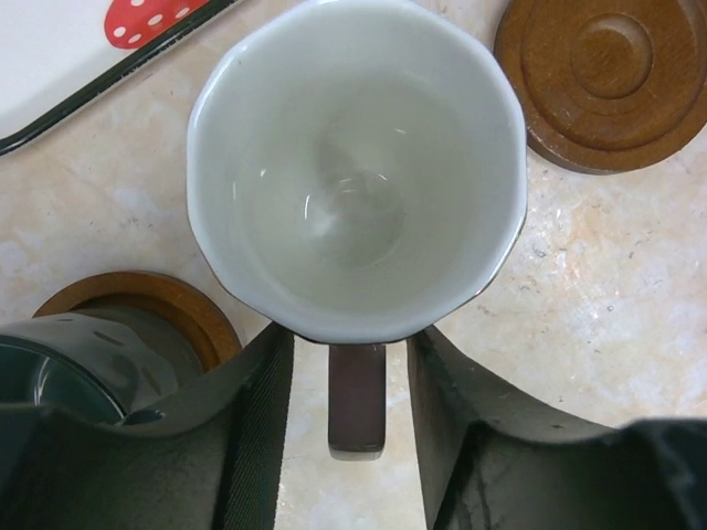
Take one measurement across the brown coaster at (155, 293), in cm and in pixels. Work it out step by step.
Physical size ≈ 8.3 cm
Edge pixels: (69, 286), (237, 339)
Size in pixels = √((237 − 69)² + (339 − 286)²) = 176 px
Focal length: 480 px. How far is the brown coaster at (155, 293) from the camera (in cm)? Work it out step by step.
Distance from the camera = focal length × physical size ÷ size in pixels = 480 × 8.3 ÷ 176 = 22.6 cm
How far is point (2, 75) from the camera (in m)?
0.220
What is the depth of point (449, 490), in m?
0.088
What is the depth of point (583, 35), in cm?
22.6
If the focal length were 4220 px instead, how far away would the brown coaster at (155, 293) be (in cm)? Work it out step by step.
Distance from the camera = focal length × physical size ÷ size in pixels = 4220 × 8.3 ÷ 176 = 199.0 cm
